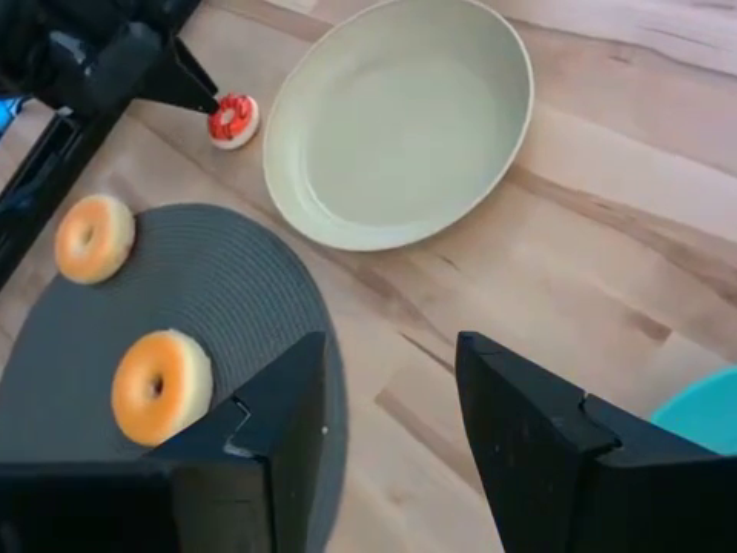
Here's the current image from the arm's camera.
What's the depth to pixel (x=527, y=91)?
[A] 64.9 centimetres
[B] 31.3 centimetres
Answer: B
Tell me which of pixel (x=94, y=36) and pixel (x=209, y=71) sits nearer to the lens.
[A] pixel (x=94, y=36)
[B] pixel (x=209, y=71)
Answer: A
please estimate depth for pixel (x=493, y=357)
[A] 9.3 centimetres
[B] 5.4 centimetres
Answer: A
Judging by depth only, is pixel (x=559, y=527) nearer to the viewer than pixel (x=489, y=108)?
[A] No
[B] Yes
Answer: B
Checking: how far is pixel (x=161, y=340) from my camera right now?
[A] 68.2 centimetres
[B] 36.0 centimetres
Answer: B
